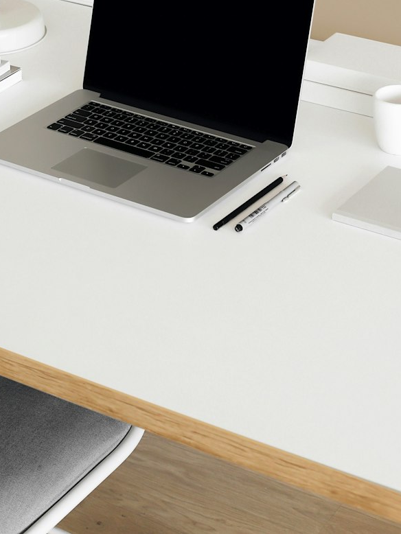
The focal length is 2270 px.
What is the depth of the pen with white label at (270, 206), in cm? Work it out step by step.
Edges: (235, 231), (299, 183)
Physical size across the line of sight ≈ 10.6 cm
Size in the image = √((299 − 235)² + (231 − 183)²) = 80 px
Depth = focal length × physical size / size in the image = 2270 × 10.6 / 80 = 300.8 cm
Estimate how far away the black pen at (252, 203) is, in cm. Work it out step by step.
Edges: (213, 229), (285, 177)
Physical size across the line of sight ≈ 11.9 cm
Size in the image = √((285 − 213)² + (229 − 177)²) = 89 px
Depth = focal length × physical size / size in the image = 2270 × 11.9 / 89 = 303.5 cm
